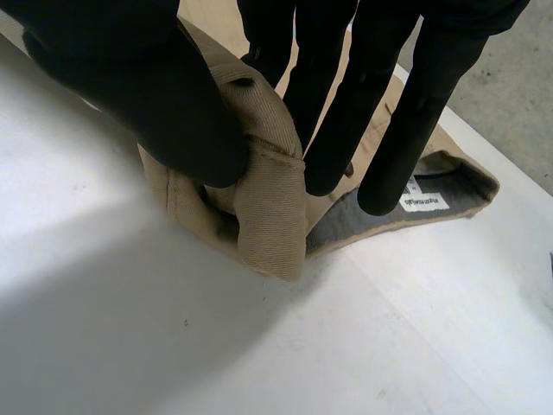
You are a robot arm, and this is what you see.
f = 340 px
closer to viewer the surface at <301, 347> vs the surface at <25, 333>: the surface at <25, 333>
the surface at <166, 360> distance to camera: 4.5 inches
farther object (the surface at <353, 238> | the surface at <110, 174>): the surface at <353, 238>
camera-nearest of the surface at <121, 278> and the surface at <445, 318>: the surface at <121, 278>
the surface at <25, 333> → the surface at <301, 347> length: 3.9 inches
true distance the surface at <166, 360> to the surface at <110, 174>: 3.3 inches
